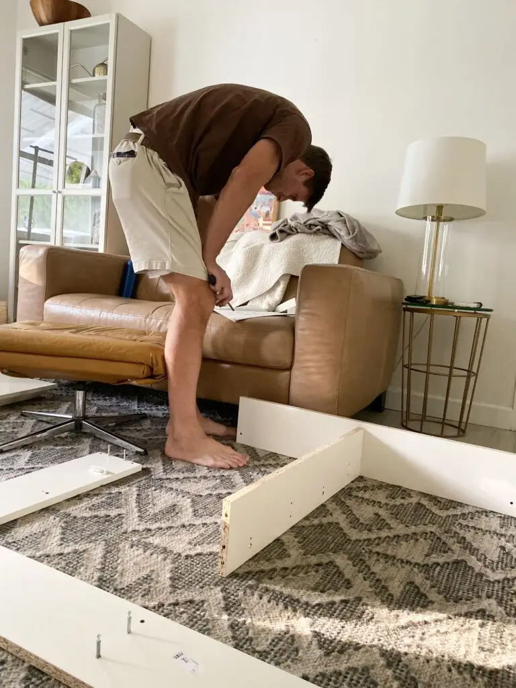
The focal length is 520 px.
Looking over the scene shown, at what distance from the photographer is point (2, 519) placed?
39.2 inches

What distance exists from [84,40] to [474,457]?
3049 millimetres

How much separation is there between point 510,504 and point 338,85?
2.04 m

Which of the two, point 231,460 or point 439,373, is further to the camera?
point 439,373

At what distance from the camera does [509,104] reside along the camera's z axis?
6.92ft

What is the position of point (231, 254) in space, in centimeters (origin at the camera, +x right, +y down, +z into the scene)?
(-12, -40, 236)

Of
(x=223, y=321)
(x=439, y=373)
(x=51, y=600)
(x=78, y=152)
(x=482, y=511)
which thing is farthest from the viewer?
(x=78, y=152)

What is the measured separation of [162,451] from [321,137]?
1.76 metres

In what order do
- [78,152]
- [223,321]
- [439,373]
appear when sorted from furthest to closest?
1. [78,152]
2. [439,373]
3. [223,321]

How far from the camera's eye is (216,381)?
173 cm

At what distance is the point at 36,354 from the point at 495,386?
5.85 ft

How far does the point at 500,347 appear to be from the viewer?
218cm

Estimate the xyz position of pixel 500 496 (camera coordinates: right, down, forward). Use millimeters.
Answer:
(570, 360, 1236)

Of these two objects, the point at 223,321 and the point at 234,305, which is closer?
the point at 223,321

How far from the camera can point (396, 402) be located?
7.79 ft

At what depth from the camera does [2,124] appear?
11.3 ft

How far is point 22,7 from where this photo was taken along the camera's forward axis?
11.4 ft

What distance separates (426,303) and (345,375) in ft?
1.85

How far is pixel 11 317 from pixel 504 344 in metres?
2.71

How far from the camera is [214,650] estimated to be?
67 cm

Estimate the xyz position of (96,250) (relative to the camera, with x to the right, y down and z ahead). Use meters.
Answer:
(-0.93, -0.53, 3.02)

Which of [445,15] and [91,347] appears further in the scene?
[445,15]

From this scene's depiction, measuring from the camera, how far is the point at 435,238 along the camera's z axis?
2.05m
